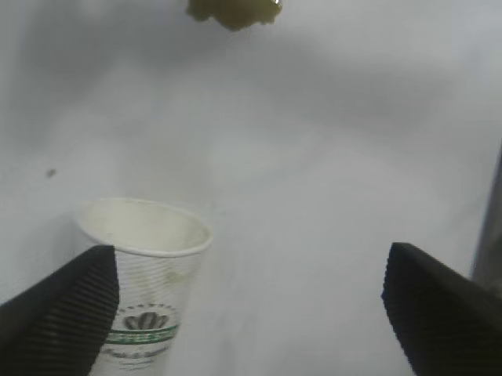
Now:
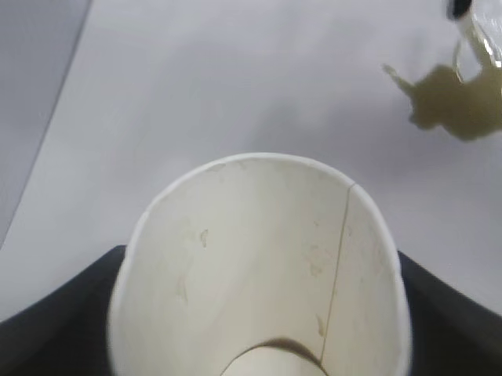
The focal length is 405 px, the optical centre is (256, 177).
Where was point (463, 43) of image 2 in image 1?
out of view
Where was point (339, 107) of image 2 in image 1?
out of view
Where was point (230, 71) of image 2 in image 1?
out of view
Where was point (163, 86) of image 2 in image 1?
out of view
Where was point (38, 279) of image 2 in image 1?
out of view
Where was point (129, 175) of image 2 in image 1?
out of view
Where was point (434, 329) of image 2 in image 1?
on the gripper
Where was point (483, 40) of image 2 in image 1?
out of view
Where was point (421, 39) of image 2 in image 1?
out of view
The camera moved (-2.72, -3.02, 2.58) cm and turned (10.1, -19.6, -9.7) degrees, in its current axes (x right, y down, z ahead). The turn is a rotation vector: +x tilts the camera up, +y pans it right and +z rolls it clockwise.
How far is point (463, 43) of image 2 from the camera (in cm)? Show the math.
In image 1: out of view, so can't triangulate
Estimated depth: about 24.2 cm
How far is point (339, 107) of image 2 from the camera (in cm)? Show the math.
In image 1: out of view, so can't triangulate
Estimated depth: about 26.3 cm
